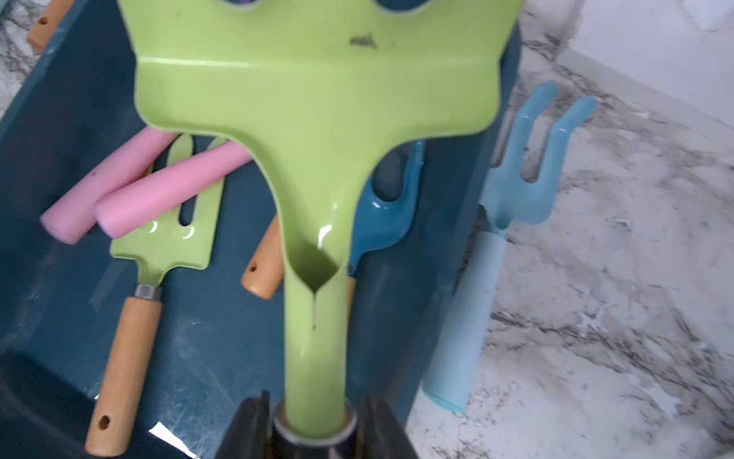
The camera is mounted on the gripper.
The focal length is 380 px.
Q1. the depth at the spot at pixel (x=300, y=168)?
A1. 0.07 metres

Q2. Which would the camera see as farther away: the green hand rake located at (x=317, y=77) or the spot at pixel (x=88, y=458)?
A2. The spot at pixel (x=88, y=458)

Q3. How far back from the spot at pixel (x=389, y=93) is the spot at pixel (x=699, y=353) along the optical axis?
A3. 0.20 metres

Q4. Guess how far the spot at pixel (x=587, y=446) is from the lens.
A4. 0.26 metres

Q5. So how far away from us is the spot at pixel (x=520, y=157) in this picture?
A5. 0.28 metres

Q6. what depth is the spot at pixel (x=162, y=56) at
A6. 0.06 metres

